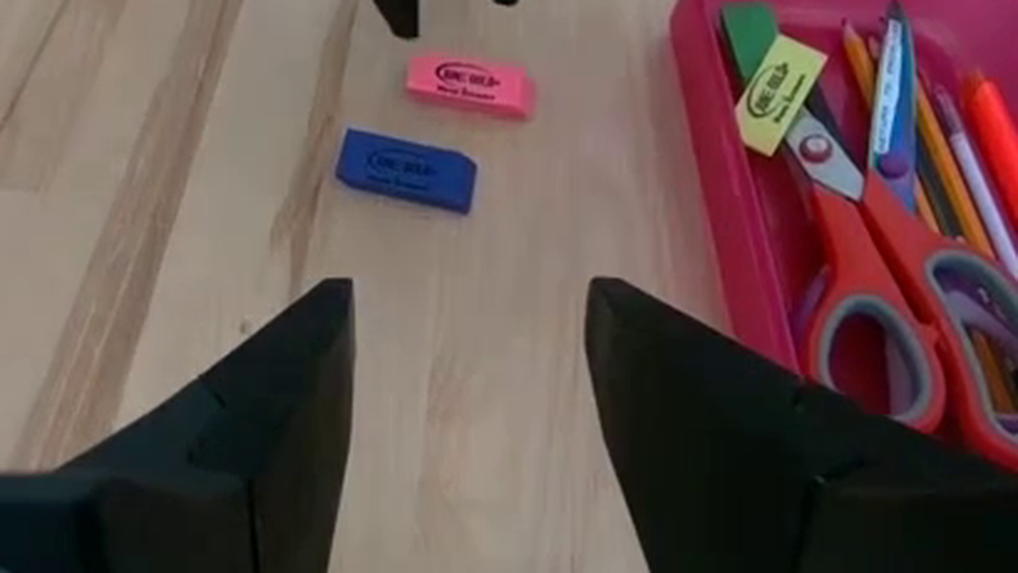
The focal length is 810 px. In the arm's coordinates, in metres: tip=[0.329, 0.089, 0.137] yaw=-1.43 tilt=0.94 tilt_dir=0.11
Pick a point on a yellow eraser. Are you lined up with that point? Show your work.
Yellow eraser: pixel (785, 93)
Where the gripper would land if lowered vertically: (412, 518)
Error right in the image ≈ 0.141 m
Error up in the image ≈ 0.146 m
Image right, in the arm's axes = (cos(yaw), sin(yaw)) = (cos(-1.43), sin(-1.43)) = (0.140, -0.990)
Image up, in the arm's axes = (-sin(yaw), cos(yaw)) = (0.990, 0.140)
Move = error right × image right + error up × image up = 0.141 × (0.140, -0.990) + 0.146 × (0.990, 0.140) = (0.164, -0.119) m
New position = tip + move = (0.329, 0.089) + (0.164, -0.119) = (0.493, -0.030) m
Length of the move = √(0.164² + (-0.119)²) = 0.203 m
Lined up (within 0.02 m)? 0.203 ≥ 0.02, so no
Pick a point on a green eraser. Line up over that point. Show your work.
Green eraser: pixel (748, 40)
Where the gripper would land if lowered vertically: (412, 518)
Error right in the image ≈ 0.136 m
Error up in the image ≈ 0.178 m
Image right, in the arm's axes = (cos(yaw), sin(yaw)) = (cos(-1.43), sin(-1.43)) = (0.140, -0.990)
Image up, in the arm's axes = (-sin(yaw), cos(yaw)) = (0.990, 0.140)
Move = error right × image right + error up × image up = 0.136 × (0.140, -0.990) + 0.178 × (0.990, 0.140) = (0.195, -0.110) m
New position = tip + move = (0.329, 0.089) + (0.195, -0.110) = (0.524, -0.021) m
Length of the move = √(0.195² + (-0.110)²) = 0.224 m
Already lined up (within 0.02 m)? 0.224 ≥ 0.02, so no
